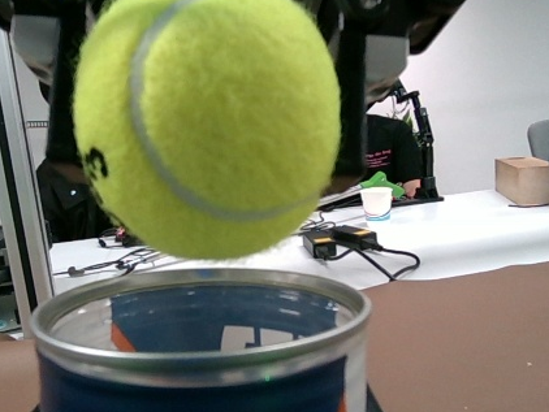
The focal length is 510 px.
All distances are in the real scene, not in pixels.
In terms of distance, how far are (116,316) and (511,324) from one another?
0.54 meters

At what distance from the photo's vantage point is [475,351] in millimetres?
522

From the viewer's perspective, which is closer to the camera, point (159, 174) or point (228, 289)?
point (159, 174)

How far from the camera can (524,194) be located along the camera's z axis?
1.23 m

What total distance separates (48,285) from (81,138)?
55.3 cm

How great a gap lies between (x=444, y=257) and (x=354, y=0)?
2.573 ft

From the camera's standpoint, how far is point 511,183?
4.241 ft

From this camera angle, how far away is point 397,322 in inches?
23.80

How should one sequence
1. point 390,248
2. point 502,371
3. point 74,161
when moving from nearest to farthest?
point 74,161
point 502,371
point 390,248

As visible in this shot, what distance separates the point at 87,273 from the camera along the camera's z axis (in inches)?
37.85

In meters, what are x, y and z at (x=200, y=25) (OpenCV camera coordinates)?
(-0.016, -0.039, 0.108)

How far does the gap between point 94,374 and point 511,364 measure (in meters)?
0.49

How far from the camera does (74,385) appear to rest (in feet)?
0.31

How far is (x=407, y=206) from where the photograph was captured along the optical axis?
1.34m

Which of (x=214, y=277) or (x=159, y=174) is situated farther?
(x=214, y=277)

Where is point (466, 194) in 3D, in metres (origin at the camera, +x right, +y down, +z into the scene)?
(0.537, -0.032, 1.445)

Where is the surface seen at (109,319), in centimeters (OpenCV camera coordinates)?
(-4.8, 3.3, 14.4)

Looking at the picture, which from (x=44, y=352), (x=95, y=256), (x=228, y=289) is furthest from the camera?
(x=95, y=256)

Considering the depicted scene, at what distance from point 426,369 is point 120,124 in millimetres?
458

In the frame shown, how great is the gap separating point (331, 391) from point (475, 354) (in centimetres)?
47.0

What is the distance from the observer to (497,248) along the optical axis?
0.90 metres

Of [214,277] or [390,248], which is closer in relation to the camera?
[214,277]

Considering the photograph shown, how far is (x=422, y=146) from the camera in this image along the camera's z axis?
58.57 inches
